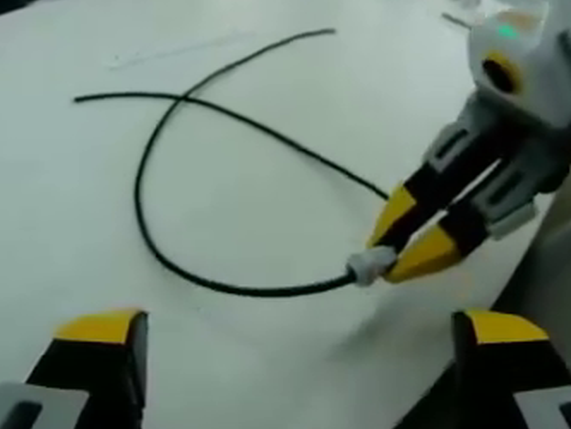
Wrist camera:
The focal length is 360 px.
Which is farther from the spot the photo was taken from, the surface at (331, 297) or the surface at (367, 112)?
the surface at (367, 112)
I need the depth offset of the surface at (201, 151) relative to the surface at (513, 78), please.
23.0cm
Say the depth of the surface at (443, 302).
27.4cm
What's the range from the camera to the surface at (199, 280)?
26.6cm
I need to know: is the surface at (297, 364) over 9.7cm from the camera?
yes
Straight-line distance, the surface at (201, 151) to the surface at (331, 297)?
20.6cm
